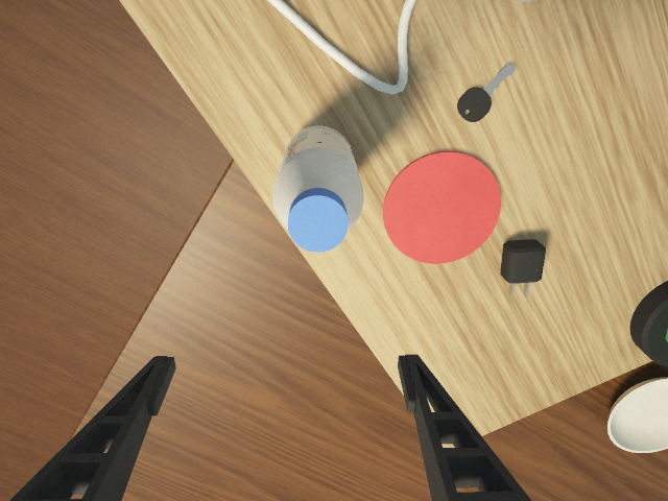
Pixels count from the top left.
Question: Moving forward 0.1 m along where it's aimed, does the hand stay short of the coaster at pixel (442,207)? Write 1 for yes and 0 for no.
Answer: 1

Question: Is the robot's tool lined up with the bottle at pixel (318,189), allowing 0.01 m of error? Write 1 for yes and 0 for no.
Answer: 0

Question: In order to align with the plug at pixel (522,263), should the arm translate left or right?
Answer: right

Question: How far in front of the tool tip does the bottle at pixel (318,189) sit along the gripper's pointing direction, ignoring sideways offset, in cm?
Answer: 10.1 cm

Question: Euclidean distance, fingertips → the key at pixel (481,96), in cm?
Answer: 26.4 cm

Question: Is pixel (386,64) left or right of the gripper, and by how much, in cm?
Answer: 5.9 cm right

